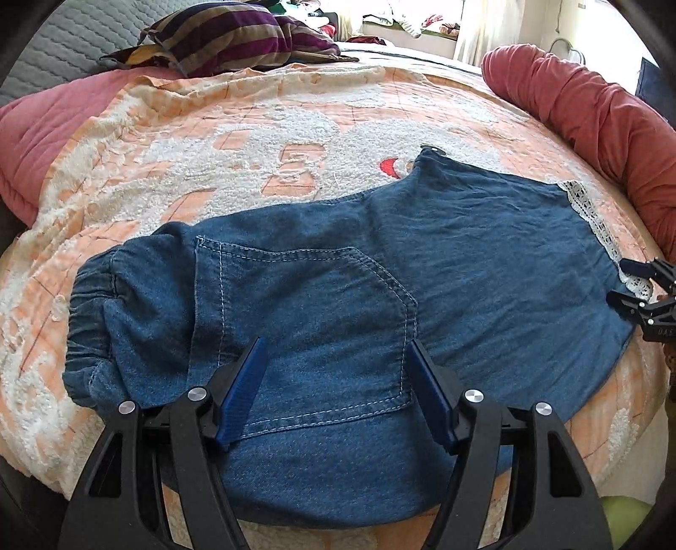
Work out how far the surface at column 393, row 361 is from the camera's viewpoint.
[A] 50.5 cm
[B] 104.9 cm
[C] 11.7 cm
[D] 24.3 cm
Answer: [C]
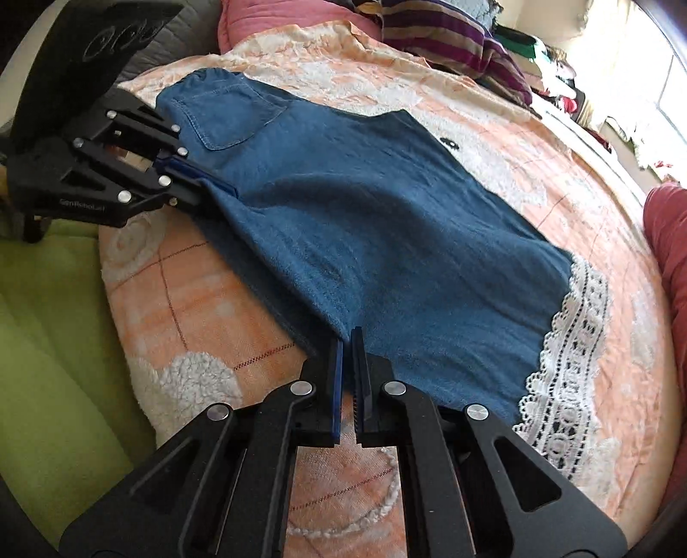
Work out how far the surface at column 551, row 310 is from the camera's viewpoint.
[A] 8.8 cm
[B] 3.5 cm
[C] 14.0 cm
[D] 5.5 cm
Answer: [C]
